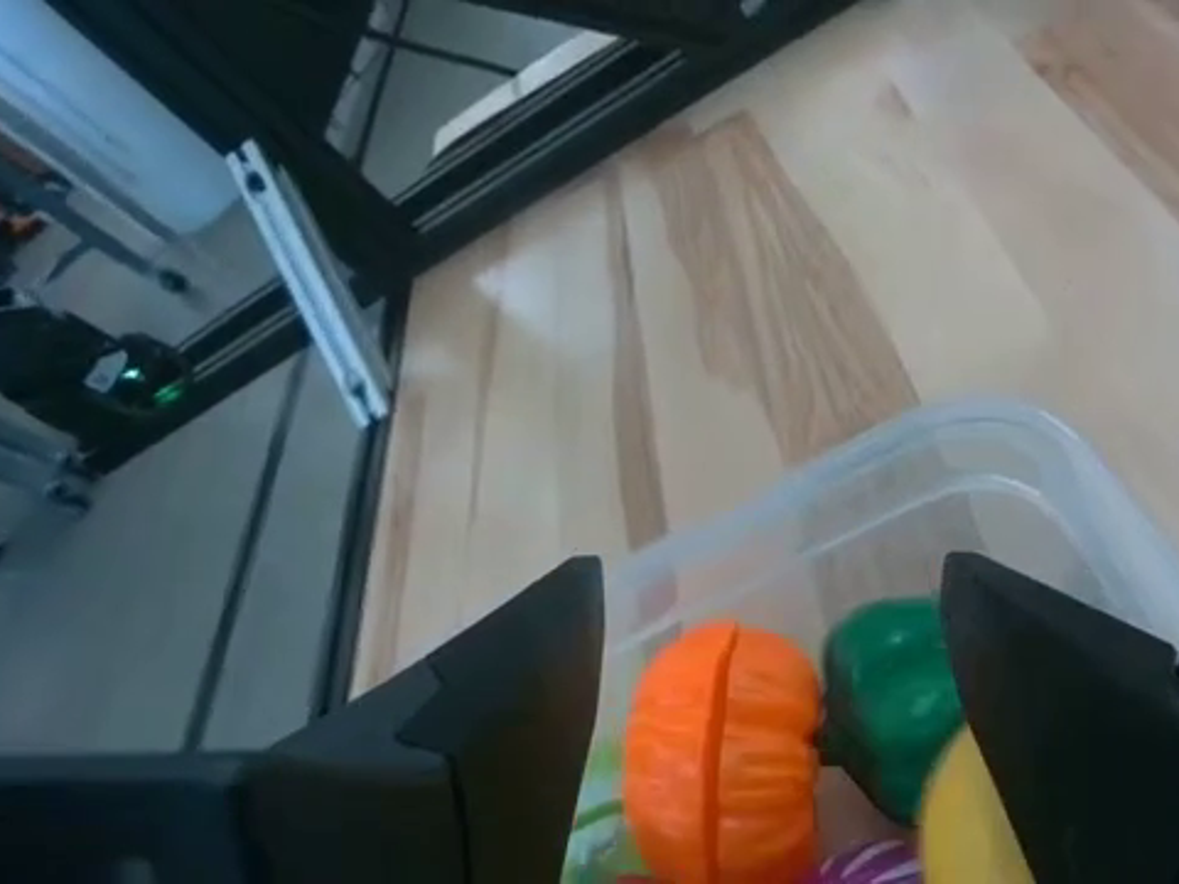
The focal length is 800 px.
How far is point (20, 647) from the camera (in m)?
2.415
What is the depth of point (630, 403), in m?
0.309
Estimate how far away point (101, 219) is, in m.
3.378
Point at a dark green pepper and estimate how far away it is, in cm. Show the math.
Pixel: (895, 710)
Endpoints: (885, 812), (898, 599)
Apparent size = √((898 - 885)² + (812 - 599)²) = 213 px
Actual size ≈ 3.9 cm
Distance from the camera = focal length · actual size / apparent size = 800 · 3.9 / 213 = 14.6 cm
